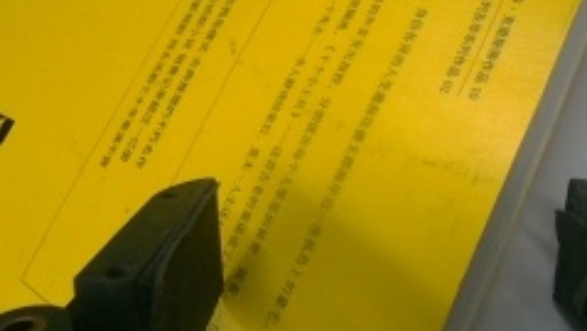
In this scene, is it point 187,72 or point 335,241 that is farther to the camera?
point 187,72

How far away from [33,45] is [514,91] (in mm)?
176

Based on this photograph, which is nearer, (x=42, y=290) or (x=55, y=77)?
(x=42, y=290)

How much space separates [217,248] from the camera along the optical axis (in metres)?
0.097

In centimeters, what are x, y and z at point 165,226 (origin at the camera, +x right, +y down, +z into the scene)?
(-1.9, 0.9, 8.2)

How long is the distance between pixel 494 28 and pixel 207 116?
8.1 cm

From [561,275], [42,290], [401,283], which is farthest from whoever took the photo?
[42,290]

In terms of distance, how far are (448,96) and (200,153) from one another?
70mm

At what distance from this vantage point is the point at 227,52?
16.1cm

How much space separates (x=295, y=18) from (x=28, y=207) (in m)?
0.107

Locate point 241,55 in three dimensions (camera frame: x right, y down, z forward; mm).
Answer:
(-15, -32, 157)

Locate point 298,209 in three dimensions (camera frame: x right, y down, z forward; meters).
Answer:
(0.001, 0.011, 0.131)

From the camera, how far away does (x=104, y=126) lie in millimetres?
176

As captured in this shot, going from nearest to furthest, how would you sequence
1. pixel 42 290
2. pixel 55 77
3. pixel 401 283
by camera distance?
1. pixel 401 283
2. pixel 42 290
3. pixel 55 77

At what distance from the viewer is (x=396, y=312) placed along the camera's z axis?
0.111m

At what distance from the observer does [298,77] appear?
14.5 centimetres

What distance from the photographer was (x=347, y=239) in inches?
4.78

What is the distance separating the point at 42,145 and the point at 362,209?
120mm

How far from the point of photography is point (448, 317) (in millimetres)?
104

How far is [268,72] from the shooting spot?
0.493 feet

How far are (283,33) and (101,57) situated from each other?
7.2 cm

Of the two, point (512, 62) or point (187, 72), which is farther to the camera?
point (187, 72)

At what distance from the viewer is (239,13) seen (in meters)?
0.164
